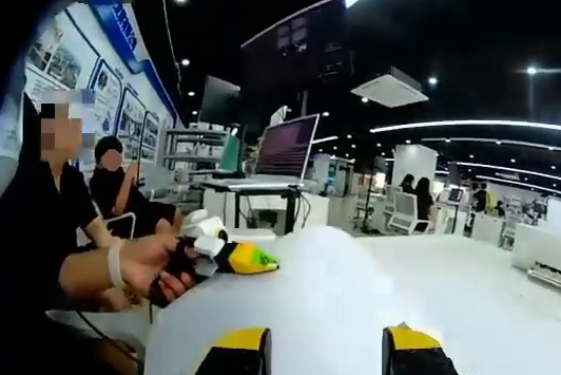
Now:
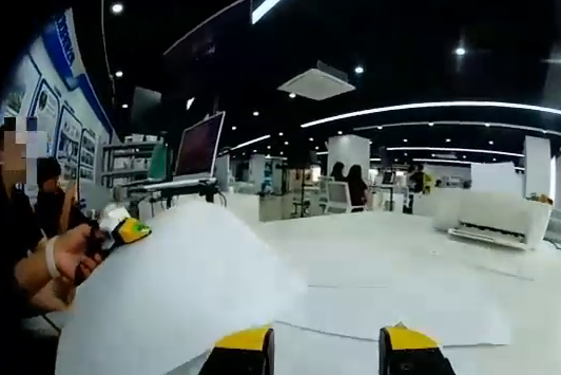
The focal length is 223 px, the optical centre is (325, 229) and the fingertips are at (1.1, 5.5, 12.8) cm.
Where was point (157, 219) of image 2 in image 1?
[264, 236]
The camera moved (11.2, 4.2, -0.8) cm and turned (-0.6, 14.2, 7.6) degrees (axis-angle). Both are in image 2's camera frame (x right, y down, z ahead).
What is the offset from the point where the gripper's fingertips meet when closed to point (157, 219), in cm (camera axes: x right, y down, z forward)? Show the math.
Match in image 1: (264, 236)
Lens distortion: too large to triangulate
Depth by eye ≈ 23.5 cm
Right of the camera ≈ -22.3 cm
Down from the camera ≈ -1.3 cm
From the fingertips = (right, down, depth) − fingertips = (-22.3, -1.3, 23.5) − (1.1, 5.5, 12.8) = (-23.4, -6.8, 10.7) cm
Between the fingers? no
